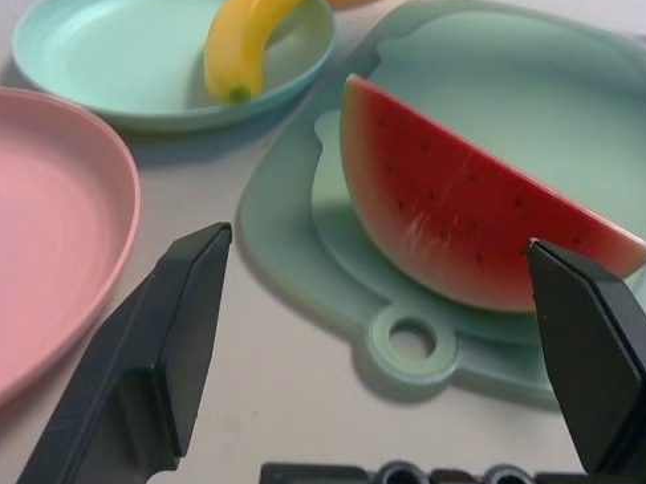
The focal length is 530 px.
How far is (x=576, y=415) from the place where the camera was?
99mm

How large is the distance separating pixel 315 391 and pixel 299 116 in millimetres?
173

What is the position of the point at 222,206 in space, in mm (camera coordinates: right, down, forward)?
(-51, -18, 266)

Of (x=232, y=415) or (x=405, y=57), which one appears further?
(x=405, y=57)

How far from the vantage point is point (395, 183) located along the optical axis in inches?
8.51

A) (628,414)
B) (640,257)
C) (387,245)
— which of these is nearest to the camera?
(628,414)

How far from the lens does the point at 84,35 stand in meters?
0.355

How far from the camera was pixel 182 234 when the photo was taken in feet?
0.831

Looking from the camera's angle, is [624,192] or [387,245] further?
[624,192]

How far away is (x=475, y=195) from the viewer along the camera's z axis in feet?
0.645

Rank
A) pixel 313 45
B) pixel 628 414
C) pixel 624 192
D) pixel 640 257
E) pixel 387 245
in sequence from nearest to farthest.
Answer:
1. pixel 628 414
2. pixel 640 257
3. pixel 387 245
4. pixel 624 192
5. pixel 313 45

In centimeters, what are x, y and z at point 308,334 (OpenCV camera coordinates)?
(-0.6, 3.8, 21.8)

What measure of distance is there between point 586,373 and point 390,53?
314 mm

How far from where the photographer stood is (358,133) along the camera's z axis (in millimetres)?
222

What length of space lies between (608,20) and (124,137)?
0.388m

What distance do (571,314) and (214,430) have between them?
0.450 feet

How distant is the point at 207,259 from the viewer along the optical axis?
0.108 m

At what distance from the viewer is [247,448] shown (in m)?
0.189

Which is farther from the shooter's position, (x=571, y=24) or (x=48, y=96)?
(x=571, y=24)

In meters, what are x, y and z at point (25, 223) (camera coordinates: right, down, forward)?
(-0.140, -0.009, 0.248)

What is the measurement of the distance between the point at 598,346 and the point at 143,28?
1.201ft

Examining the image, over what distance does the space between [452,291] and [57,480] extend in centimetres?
16.9

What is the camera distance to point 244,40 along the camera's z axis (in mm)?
309
